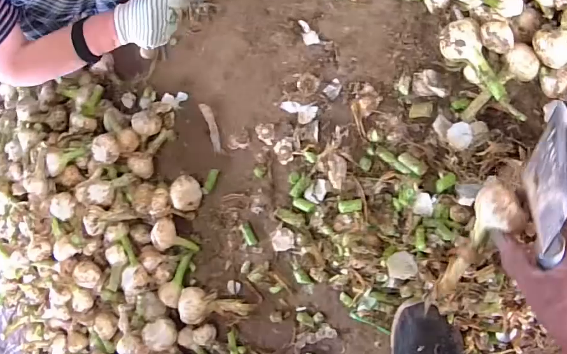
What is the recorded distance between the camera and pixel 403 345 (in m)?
0.486

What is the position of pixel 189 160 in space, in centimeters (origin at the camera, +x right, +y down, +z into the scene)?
(-16.3, -3.0, 67.1)

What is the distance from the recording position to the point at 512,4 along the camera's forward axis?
395mm

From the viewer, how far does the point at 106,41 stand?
549 mm

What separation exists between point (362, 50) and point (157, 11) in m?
0.310

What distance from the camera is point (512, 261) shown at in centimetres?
27.9

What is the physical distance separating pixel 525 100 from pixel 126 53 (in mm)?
746

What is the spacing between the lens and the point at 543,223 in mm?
225

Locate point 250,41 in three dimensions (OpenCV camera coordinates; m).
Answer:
(-0.056, -0.221, 0.608)

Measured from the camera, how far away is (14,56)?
50.8cm

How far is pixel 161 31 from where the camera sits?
0.542 m

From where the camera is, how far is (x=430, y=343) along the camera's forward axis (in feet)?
1.531

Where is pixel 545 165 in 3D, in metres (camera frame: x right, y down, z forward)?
(0.152, -0.010, 0.191)

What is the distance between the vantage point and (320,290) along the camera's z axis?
1.871 ft
